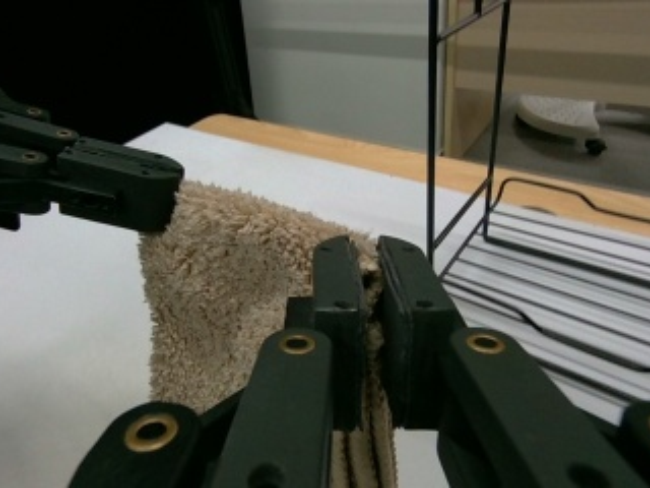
Q: The towel at [228, 295] is how far from the camera, in inches? Leave out the unit.
A: 6
Q: Does the spot at [210, 350] appear deeper in the image than the spot at [620, 179]?
A: no
Q: How far does the camera sit from the spot at [238, 318], in inches? Leave out the unit.
A: 6
Q: What's the camera depth reading for the spot at [581, 131], in inches? Leave out the unit.
A: 64
Q: I want the depth gap: how far behind the spot at [583, 49] is the spot at [508, 131], in inches? Leave out the unit.
A: 26
Q: What's the z-distance of the spot at [504, 306] from the camera, in inches? Leave out the unit.
A: 13
Q: How far off is the towel at [228, 295] from the spot at [508, 131], in inches? Leave out the unit.
A: 77
